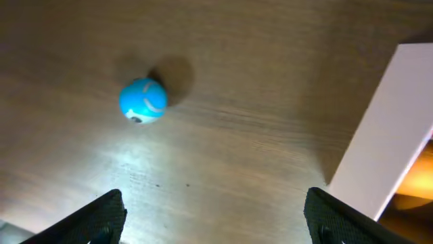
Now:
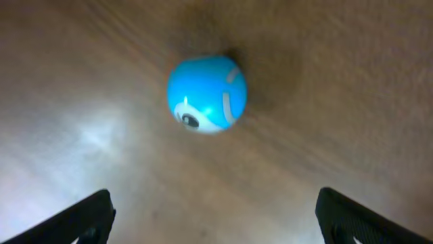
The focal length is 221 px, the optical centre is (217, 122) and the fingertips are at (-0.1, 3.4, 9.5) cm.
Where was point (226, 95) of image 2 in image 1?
[146, 99]
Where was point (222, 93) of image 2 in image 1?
[143, 99]
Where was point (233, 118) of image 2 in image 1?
[159, 109]
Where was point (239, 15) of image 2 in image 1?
[147, 49]
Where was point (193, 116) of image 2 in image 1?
[137, 116]
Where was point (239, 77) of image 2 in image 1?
[152, 87]
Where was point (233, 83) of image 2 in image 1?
[147, 91]
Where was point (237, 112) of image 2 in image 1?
[161, 105]
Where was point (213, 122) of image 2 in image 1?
[148, 115]
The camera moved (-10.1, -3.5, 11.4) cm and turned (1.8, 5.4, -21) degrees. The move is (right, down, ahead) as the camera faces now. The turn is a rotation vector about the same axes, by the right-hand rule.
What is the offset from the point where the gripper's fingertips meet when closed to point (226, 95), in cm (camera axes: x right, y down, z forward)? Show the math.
In image 1: (146, 99)
Lens distortion: small
Without the rotation = (146, 99) rotated by (-1.8, -5.4, 21) degrees = (135, 77)
Parallax in x = 135 - 226 = -91 px
Pixels from centre = 135 - 217 = -82 px
Depth = (focal length × move right - pixels from centre × move ahead) / parallax = (221 × (-10.1) - (-82) × 11.4) / (-91) = (-2232.1 - (-934.8)) / (-91) = -1297.3 / (-91) = 14.3 cm
Right of the camera = (x - centre x) × depth / focal length = (226 - 217) × 14.3 / 221 = 0.6 cm
Down from the camera = (y - centre y) × depth / focal length = (95 - 122) × 14.3 / 221 = -1.7 cm
Offset = (right, down, depth) - fingertips = (0.6, -1.7, 14.3) - (-0.1, 3.4, 9.5) = (0.7, -5.1, 4.8) cm
If I closed now, would that point be between the fingertips? no
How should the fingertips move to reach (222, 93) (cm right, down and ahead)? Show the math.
In image 1: (143, 99)
Lens distortion: small
Without the rotation = (143, 99) rotated by (-1.8, -5.4, 21) degrees = (132, 76)
Parallax in x = 132 - 222 = -90 px
Pixels from centre = 132 - 217 = -85 px
Depth = (focal length × move right - pixels from centre × move ahead) / parallax = (221 × (-10.1) - (-85) × 11.4) / (-90) = (-2232.1 - (-969)) / (-90) = -1263.1 / (-90) = 14.0 cm
Right of the camera = (x - centre x) × depth / focal length = (222 - 217) × 14.0 / 221 = 0.3 cm
Down from the camera = (y - centre y) × depth / focal length = (93 - 122) × 14.0 / 221 = -1.8 cm
Offset = (right, down, depth) - fingertips = (0.3, -1.8, 14.0) - (-0.1, 3.4, 9.5) = (0.4, -5.2, 4.5) cm
If I closed now, would that point be between the fingertips? no
